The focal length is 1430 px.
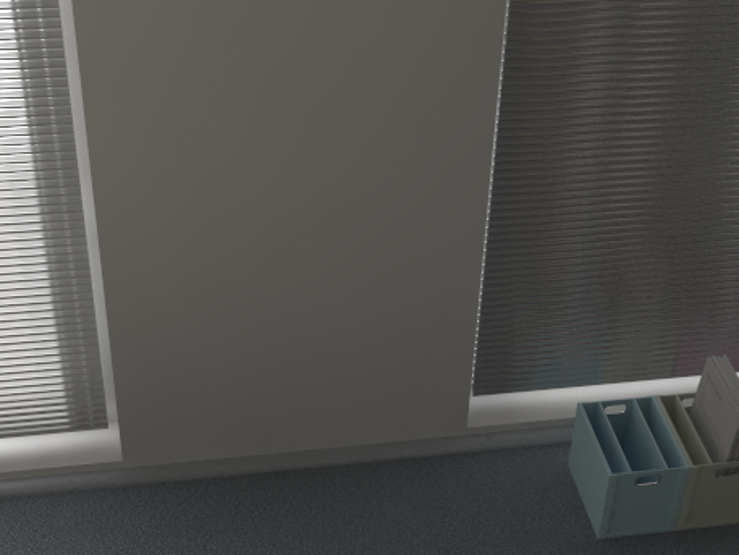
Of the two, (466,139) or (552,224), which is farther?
(552,224)

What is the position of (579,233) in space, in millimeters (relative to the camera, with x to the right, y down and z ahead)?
(467, -96, 3177)

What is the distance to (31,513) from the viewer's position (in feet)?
10.4

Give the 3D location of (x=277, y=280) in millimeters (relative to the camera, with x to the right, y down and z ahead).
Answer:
(-193, 8, 3029)

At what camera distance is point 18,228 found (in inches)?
115

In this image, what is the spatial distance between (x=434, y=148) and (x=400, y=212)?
16cm

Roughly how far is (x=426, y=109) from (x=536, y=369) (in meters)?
0.82

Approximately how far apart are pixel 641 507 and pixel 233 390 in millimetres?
937

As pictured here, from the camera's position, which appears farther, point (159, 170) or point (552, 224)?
point (552, 224)

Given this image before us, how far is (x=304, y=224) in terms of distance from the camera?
2.96 meters

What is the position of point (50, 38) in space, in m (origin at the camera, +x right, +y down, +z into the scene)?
(-0.59, -0.44, 2.70)

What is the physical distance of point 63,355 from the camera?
312 centimetres

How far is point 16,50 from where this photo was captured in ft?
8.94

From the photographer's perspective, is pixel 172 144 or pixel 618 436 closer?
pixel 172 144

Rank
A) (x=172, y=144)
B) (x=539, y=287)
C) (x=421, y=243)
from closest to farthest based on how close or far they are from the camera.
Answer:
(x=172, y=144) → (x=421, y=243) → (x=539, y=287)

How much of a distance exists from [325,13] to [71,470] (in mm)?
1218

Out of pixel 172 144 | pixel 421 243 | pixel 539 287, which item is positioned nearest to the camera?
pixel 172 144

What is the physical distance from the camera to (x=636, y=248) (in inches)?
127

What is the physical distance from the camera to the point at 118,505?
320cm

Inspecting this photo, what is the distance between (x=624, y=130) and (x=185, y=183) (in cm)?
93

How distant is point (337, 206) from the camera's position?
295 cm

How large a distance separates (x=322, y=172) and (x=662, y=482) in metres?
1.00

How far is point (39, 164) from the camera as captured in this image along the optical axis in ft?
9.39
